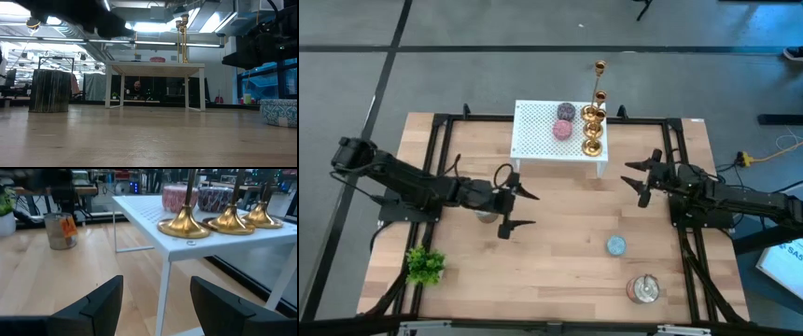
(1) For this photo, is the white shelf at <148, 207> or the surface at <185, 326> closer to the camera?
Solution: surface at <185, 326>
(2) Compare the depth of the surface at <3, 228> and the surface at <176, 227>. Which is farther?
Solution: surface at <3, 228>
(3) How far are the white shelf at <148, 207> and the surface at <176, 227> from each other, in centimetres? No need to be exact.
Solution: 14
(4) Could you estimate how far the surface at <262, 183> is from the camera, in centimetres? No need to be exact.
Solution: 301
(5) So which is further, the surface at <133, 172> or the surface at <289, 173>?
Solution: surface at <133, 172>
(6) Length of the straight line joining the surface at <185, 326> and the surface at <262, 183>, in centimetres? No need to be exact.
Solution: 364
